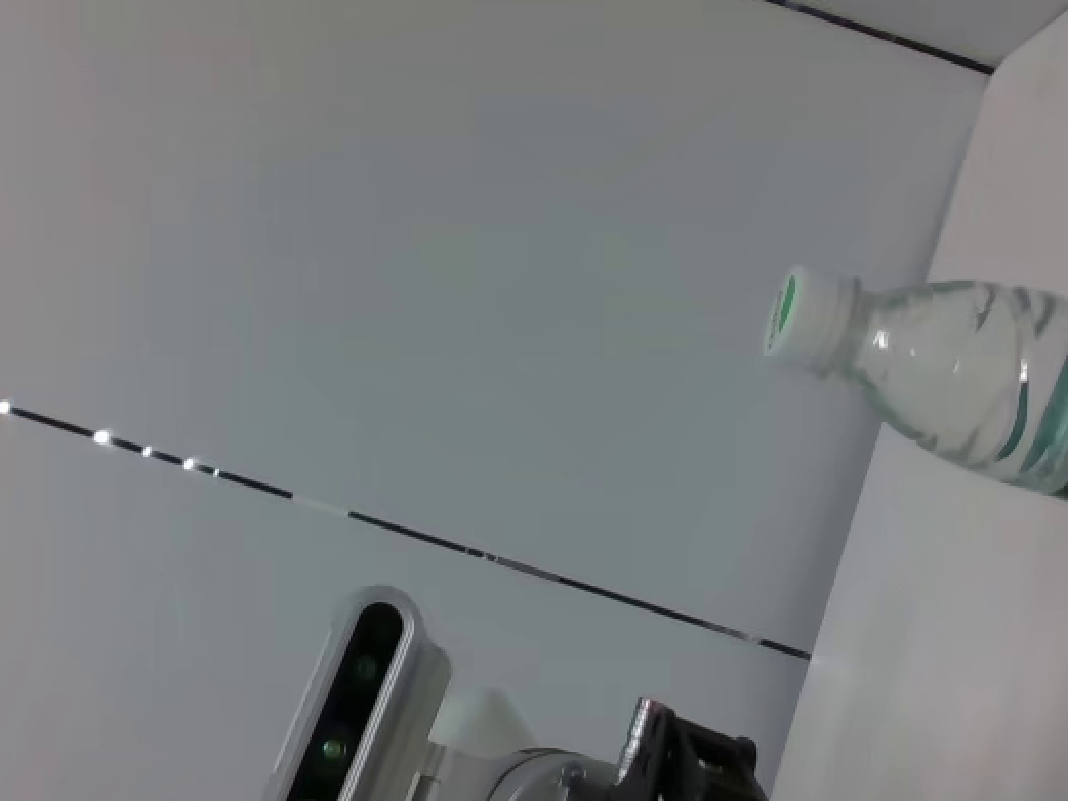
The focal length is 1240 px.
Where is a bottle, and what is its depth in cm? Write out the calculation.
Pixel: (999, 377)
Edges: (938, 453), (986, 283)
Apparent span = √((986 - 938)² + (453 - 283)²) = 177 px
Actual span ≈ 5.4 cm
Distance from the camera = focal length × actual span / apparent span = 1240 × 5.4 / 177 = 37.8 cm
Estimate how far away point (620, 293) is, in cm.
81.8
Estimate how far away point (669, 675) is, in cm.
82.9
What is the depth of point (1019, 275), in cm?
67.0
